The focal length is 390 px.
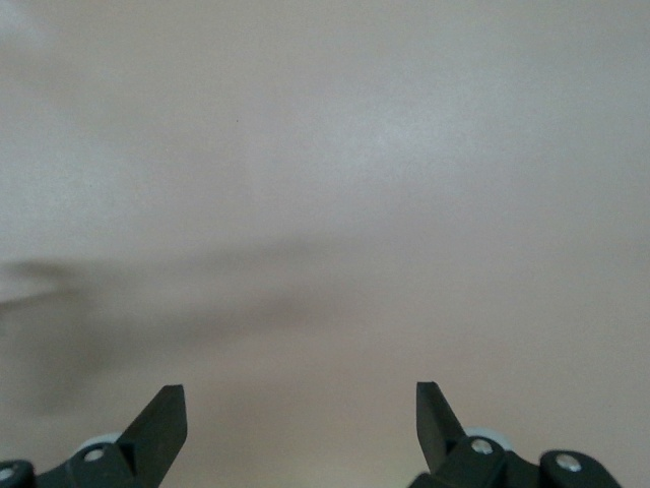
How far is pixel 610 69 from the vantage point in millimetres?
549

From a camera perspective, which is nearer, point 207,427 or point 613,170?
point 613,170

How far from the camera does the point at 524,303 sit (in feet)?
2.00

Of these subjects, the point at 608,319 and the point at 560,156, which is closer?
the point at 560,156

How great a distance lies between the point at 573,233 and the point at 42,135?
2.655ft

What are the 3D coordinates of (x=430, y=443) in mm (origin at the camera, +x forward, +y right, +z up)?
(132, 35, -67)

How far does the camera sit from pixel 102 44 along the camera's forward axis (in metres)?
0.56

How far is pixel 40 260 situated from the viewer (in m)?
0.61

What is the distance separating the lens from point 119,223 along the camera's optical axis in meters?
0.60

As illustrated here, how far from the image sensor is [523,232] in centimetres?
59.1

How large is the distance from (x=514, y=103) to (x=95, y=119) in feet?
2.00

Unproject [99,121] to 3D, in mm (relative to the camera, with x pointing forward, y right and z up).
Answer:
(575, -337, 183)

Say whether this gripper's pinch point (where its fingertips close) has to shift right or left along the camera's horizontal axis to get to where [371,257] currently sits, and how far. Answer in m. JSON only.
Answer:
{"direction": "right", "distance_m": 0.077}

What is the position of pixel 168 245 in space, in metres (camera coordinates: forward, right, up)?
(0.605, -0.246, 0.000)

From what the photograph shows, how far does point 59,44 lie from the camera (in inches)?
21.96

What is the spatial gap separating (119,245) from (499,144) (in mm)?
593

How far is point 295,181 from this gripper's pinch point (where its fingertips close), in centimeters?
45.0

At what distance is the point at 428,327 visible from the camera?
0.62 metres

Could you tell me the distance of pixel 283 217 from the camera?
1.949ft

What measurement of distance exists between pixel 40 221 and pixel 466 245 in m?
0.66

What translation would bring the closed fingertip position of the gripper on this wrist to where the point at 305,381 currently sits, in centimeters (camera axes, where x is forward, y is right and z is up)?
(47.5, -2.6, -16.2)

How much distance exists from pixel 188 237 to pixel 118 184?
0.13 metres

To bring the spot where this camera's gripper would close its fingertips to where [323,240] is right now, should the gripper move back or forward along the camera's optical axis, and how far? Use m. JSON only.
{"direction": "forward", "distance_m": 0.435}

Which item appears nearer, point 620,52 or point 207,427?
point 620,52

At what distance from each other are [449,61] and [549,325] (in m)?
0.43
